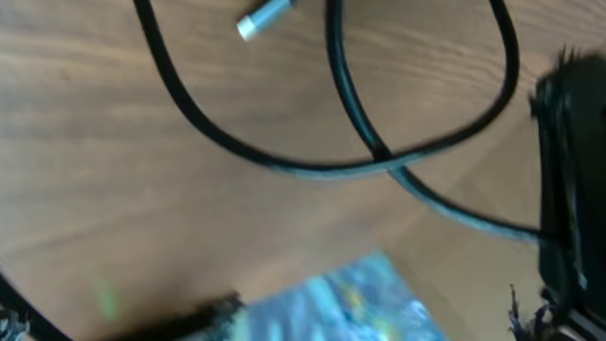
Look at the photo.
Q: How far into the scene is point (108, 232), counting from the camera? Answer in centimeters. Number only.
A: 31.7
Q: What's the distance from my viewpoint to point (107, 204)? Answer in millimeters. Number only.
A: 291
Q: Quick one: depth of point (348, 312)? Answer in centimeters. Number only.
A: 101.1
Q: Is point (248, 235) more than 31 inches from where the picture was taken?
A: No
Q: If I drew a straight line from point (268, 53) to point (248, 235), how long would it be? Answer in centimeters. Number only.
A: 23.4
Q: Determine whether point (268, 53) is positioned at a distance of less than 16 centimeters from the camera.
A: No
